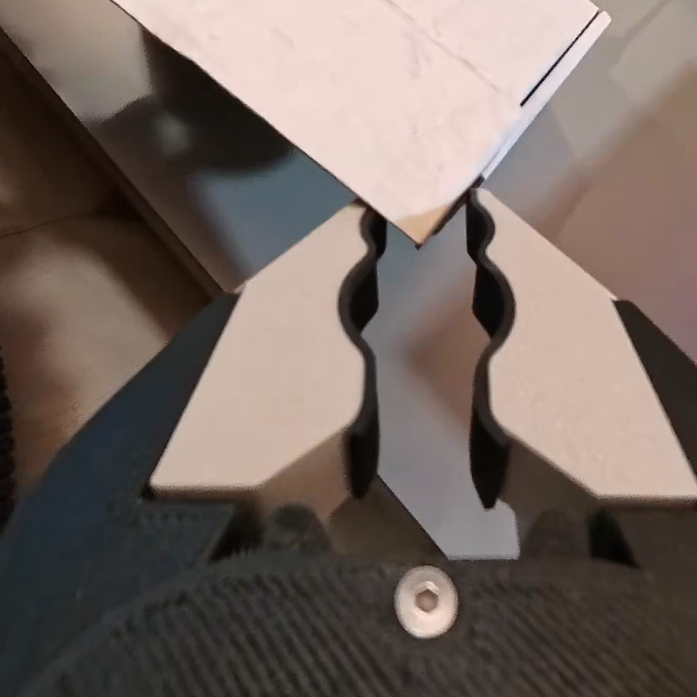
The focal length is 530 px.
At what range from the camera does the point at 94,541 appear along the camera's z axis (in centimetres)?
6.9

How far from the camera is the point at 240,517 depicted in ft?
0.229

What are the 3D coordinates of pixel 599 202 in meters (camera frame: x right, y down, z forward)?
(0.118, -0.068, 0.224)

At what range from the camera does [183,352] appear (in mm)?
89

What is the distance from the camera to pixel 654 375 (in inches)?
2.95

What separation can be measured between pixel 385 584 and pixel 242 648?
13 millimetres

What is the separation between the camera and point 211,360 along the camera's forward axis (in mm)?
87

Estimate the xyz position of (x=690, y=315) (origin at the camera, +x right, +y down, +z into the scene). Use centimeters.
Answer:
(15.6, -1.5, 22.1)

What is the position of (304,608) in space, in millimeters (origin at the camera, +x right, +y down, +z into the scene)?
(-3, 23, 57)

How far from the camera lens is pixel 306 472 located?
7.2cm

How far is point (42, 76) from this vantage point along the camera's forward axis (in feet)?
0.637

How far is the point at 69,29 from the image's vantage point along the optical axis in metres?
0.198

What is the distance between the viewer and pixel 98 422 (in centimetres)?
8.1
